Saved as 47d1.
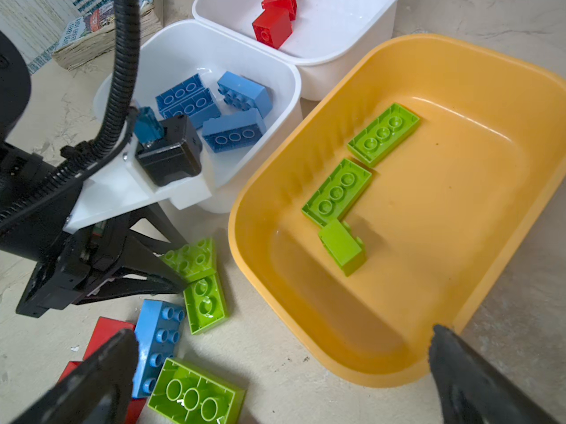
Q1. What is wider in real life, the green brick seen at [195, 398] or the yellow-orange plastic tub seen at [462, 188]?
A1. The yellow-orange plastic tub.

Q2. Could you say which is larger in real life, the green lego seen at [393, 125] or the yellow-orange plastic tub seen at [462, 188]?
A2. The yellow-orange plastic tub.

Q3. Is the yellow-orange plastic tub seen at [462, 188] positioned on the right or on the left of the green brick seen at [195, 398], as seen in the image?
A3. Right.

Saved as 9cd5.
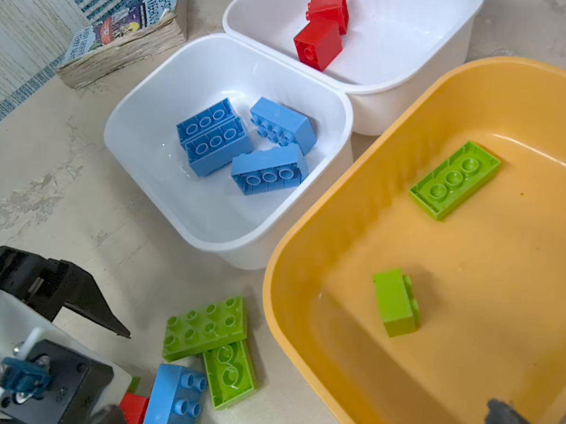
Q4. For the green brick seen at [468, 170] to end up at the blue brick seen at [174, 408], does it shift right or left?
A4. Left.

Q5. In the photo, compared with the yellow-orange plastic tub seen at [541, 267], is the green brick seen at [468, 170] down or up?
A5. Up.

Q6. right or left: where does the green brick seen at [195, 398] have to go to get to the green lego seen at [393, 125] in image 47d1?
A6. Right.

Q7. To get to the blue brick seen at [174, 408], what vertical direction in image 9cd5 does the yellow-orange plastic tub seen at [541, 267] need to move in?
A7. Down.

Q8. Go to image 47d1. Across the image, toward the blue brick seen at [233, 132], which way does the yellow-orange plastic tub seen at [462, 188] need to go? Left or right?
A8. Left.

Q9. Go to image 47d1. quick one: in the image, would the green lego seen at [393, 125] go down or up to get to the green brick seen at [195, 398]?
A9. Down.

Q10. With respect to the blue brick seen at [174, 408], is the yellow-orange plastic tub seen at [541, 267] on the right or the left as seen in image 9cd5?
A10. Right.

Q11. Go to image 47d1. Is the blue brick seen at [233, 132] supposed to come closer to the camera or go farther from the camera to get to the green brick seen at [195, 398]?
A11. Closer.

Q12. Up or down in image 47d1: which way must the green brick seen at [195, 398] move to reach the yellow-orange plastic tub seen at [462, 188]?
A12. Up.

